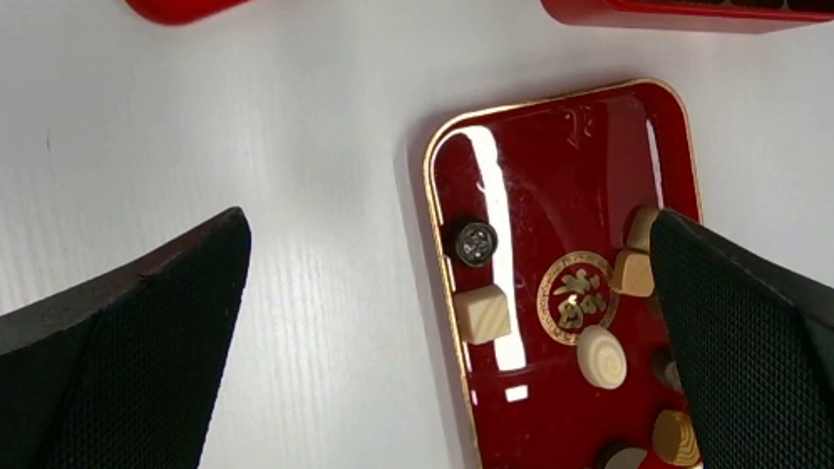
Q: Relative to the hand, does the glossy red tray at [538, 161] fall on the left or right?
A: right
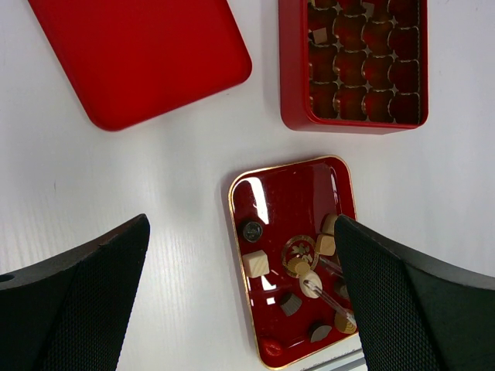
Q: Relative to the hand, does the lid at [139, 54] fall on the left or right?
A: left
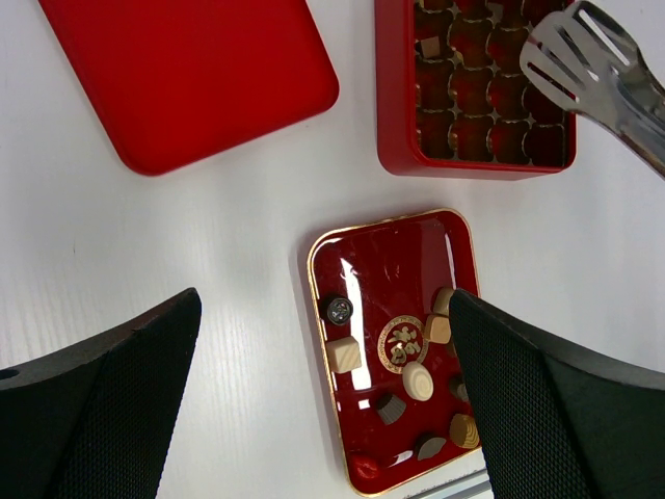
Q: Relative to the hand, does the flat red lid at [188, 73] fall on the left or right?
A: left
